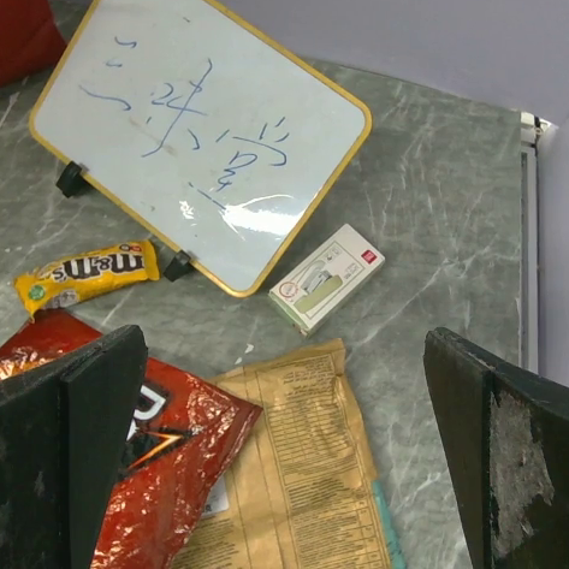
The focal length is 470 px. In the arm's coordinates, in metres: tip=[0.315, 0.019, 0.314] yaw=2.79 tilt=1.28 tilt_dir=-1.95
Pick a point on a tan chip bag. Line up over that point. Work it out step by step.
Tan chip bag: pixel (294, 473)
Spot straight below the gripper: (263, 420)
Gap right in the image ≈ 0.027 m
Gap up in the image ≈ -0.041 m
Image right, in the arm's axes = (cos(yaw), sin(yaw)) = (cos(2.79), sin(2.79)) = (-0.939, 0.344)
Image up, in the arm's axes = (-sin(yaw), cos(yaw)) = (-0.344, -0.939)
Move = gap right · image right + gap up · image up = 0.027 · (-0.939, 0.344) + (-0.041) · (-0.344, -0.939) = (-0.011, 0.048) m
Target = tip + move = (0.315, 0.019) + (-0.011, 0.048) = (0.304, 0.067) m
Distance to move = √((-0.011)² + 0.048²) = 0.049 m
Already lined up (within 0.02 m)? 0.049 ≥ 0.02, so no
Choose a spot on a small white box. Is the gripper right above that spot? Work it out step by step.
Small white box: pixel (326, 277)
Spot straight below the gripper: (263, 420)
Gap right in the image ≈ 0.055 m
Gap up in the image ≈ 0.133 m
Image right, in the arm's axes = (cos(yaw), sin(yaw)) = (cos(2.79), sin(2.79)) = (-0.939, 0.344)
Image up, in the arm's axes = (-sin(yaw), cos(yaw)) = (-0.344, -0.939)
Move = gap right · image right + gap up · image up = 0.055 · (-0.939, 0.344) + 0.133 · (-0.344, -0.939) = (-0.097, -0.106) m
Target = tip + move = (0.315, 0.019) + (-0.097, -0.106) = (0.218, -0.087) m
Distance to move = √((-0.097)² + (-0.106)²) = 0.144 m
Lined up (within 0.02 m)? 0.144 ≥ 0.02, so no
